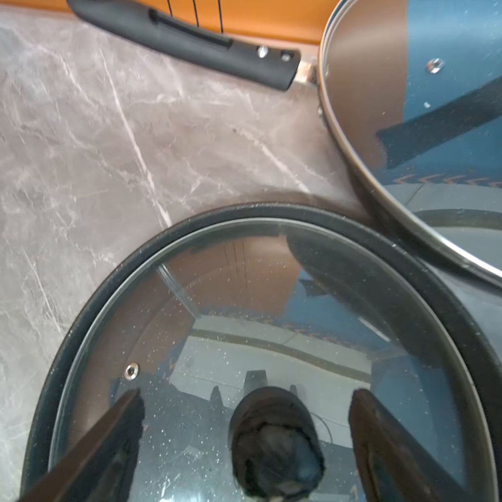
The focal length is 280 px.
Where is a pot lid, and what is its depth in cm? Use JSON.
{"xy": [259, 302], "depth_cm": 22.1}
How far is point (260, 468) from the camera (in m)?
0.120
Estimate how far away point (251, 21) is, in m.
0.372
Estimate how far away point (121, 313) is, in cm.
20.4
